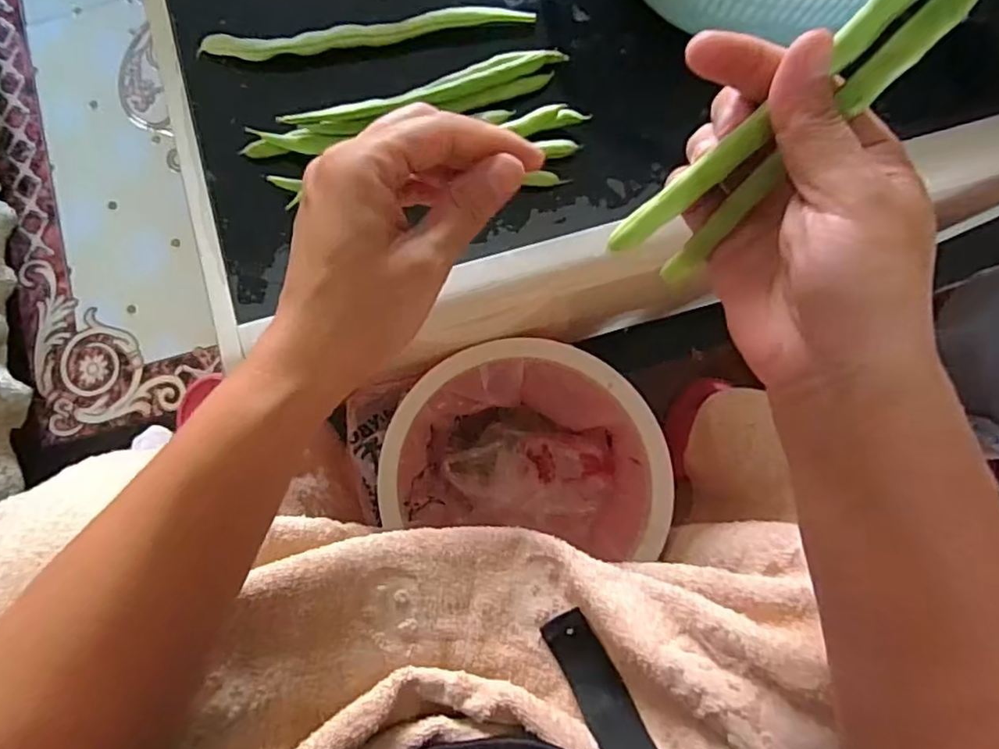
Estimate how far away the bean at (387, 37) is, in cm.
43.2
